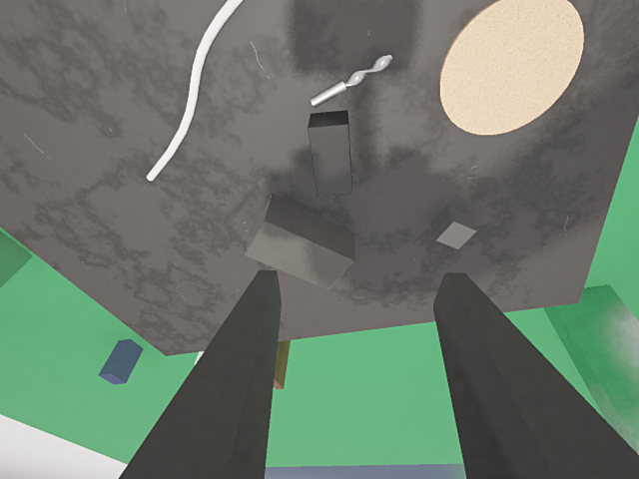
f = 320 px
Prompt: Guess how far the block seen at (x=330, y=152) is from the lens.
Response: ~26.8 centimetres.

Prompt: Guess how far the surface at (x=623, y=178) is from the lens.
Response: ~114.3 centimetres.

Prompt: Guess how far the coaster seen at (x=510, y=64) is from the lens.
Response: ~24.0 centimetres.

Prompt: Guess how far the surface at (x=217, y=152) is from the lens.
Response: ~30.9 centimetres.

Prompt: Guess how far the surface at (x=543, y=244) is from the lens.
Response: ~36.3 centimetres.

Prompt: Guess how far the surface at (x=593, y=395) is from the lens.
Response: ~132.3 centimetres.

Prompt: If I'm looking through this camera, how far away is the surface at (x=204, y=58)?
Response: ~25.0 centimetres.

